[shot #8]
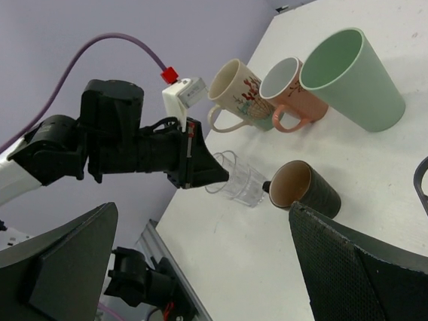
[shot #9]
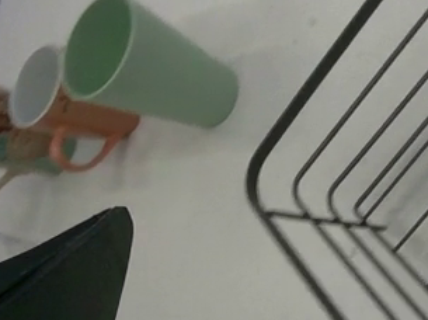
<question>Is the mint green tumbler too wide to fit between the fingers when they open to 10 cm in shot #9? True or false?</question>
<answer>false</answer>
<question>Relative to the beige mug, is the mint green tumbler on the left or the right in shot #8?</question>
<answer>right</answer>
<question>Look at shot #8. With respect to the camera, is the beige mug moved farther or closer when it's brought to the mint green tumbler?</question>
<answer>closer</answer>
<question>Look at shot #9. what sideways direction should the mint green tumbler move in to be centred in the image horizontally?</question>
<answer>right</answer>
